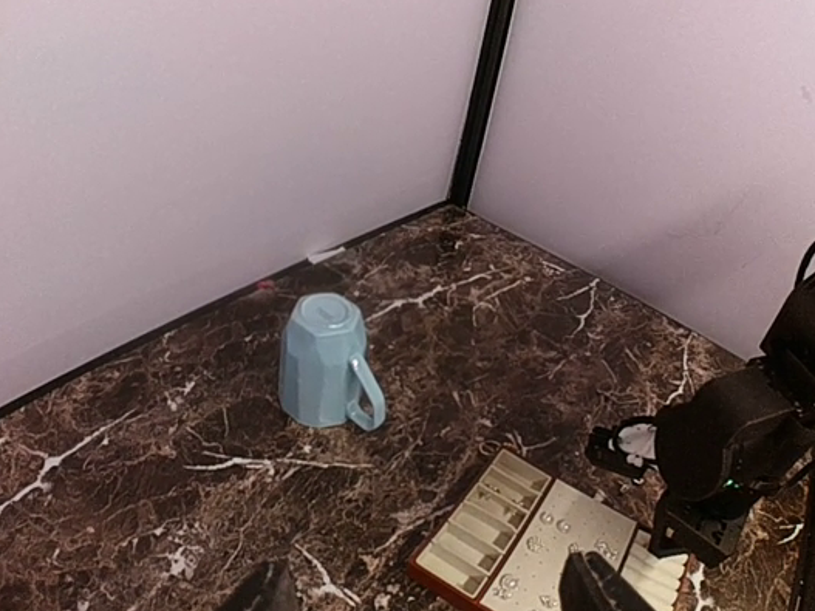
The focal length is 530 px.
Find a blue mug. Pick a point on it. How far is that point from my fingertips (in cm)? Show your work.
Where the fingertips would meet: pixel (431, 584), depth ≈ 9.2 cm
Blue mug: pixel (327, 373), depth ≈ 45.2 cm
Ahead = object depth - fingertip depth = 45.2 - 9.2 = 36.0 cm
Right of the fingertips ≈ -8.2 cm
Down from the fingertips ≈ 0.7 cm
Straight-line distance = sqrt(ahead^2 + right^2 + down^2) = sqrt(36.0^2 + (-8.2)^2 + 0.7^2) = 36.9 cm
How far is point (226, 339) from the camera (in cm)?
56.6
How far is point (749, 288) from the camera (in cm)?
72.0
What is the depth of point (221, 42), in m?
0.471
